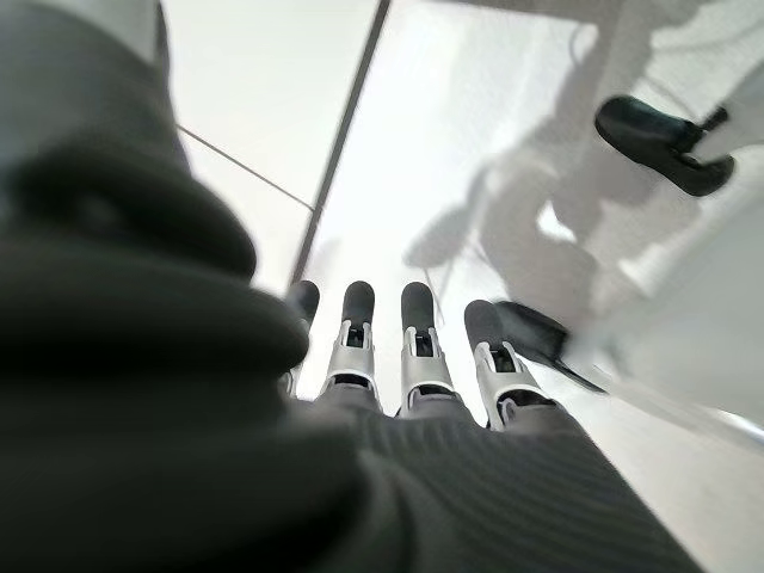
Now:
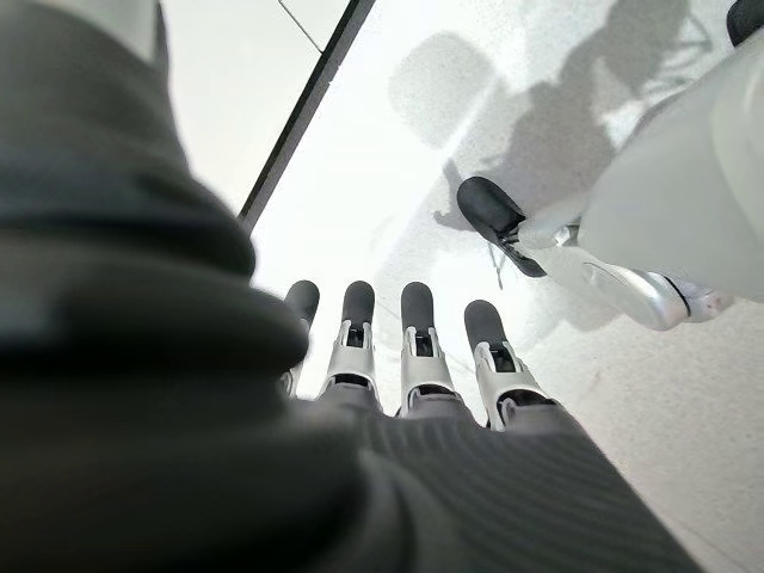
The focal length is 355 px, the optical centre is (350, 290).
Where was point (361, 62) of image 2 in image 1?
[354, 208]
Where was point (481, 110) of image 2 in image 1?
[489, 232]
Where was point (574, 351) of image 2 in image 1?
[669, 462]
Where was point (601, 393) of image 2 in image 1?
[710, 502]
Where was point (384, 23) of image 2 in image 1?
[370, 169]
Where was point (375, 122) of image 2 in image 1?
[382, 260]
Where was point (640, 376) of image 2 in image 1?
[742, 472]
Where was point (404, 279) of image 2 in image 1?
hidden
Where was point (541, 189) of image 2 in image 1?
[575, 297]
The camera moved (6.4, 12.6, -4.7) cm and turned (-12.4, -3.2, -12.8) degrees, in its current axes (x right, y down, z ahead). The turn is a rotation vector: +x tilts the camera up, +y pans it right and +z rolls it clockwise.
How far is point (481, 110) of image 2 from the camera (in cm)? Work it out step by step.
Match in image 1: (489, 232)
Lens distortion: small
With the camera's turn undone = (489, 232) rotated by (12.4, 3.2, 12.8) degrees = (540, 185)
Shift in y = 185 - 110 = 75 px
Pixels from centre = 185 - 290 = -105 px
Depth = (focal length * move down - pixels from centre * move ahead) / shift = (355 * 12.6 - (-105) * (-4.7)) / 75 = (4473 - 493.5) / 75 = 3979.5 / 75 = 53.1 cm
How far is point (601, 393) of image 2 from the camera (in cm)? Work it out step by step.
Match in image 1: (710, 502)
Lens distortion: too large to triangulate
Depth ~ 54.4 cm
